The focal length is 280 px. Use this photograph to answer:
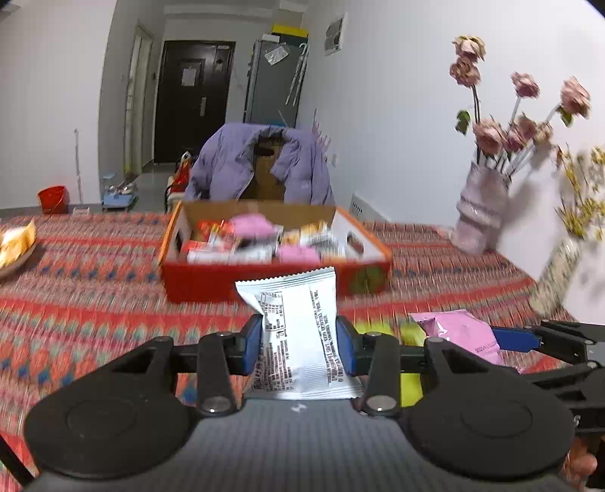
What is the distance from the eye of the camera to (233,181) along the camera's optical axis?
1.164 m

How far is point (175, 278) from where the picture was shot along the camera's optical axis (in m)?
0.326

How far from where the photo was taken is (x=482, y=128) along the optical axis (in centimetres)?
44.9

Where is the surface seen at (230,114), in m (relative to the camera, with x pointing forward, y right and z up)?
(4.170, -1.142, 2.258)

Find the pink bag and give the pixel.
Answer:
(459, 335)

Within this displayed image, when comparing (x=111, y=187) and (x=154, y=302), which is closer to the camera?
(x=154, y=302)

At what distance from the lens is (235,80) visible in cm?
388.5

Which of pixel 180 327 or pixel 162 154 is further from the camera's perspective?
pixel 162 154

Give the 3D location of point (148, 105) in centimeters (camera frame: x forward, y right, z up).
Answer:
(343.2, -231.2, 222.8)

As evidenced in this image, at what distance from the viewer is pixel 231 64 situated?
12.226 ft

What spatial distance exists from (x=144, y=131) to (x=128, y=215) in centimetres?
391.2

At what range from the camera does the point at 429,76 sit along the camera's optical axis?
931 mm

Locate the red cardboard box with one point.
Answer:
(211, 280)

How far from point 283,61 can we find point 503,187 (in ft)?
8.972

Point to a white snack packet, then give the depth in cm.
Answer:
[297, 325], 14.8 cm

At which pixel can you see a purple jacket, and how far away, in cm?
[227, 161], 114.8 cm

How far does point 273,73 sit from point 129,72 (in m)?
1.721

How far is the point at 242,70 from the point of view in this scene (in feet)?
12.576

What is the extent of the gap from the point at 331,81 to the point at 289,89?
2.933 feet

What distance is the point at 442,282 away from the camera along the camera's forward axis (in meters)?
0.505
